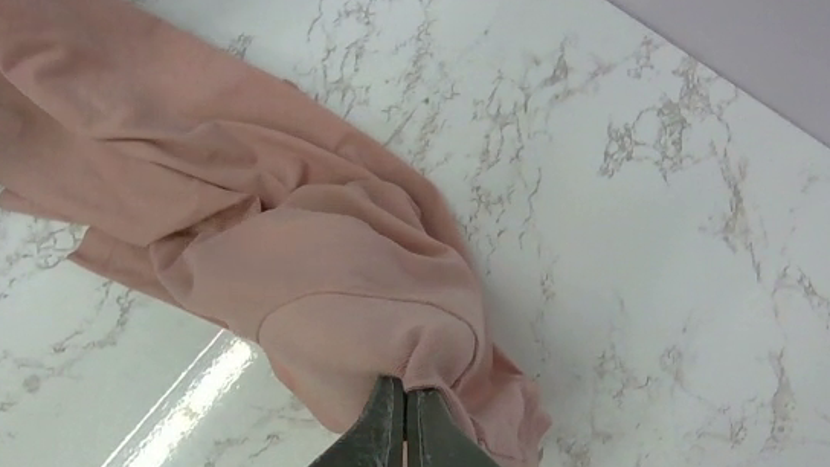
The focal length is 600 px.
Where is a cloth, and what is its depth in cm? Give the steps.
Location: (229, 200)
Edge pixels: (169, 303), (305, 96)
Span in pixels = sqrt((305 - 169)^2 + (303 - 96)^2) = 248 px
True span: about 18.5 cm
Depth = focal length * true span / span in pixels = 600 * 18.5 / 248 = 44.8 cm
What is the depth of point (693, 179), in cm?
47.1
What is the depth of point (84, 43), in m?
0.445
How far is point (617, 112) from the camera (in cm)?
48.4
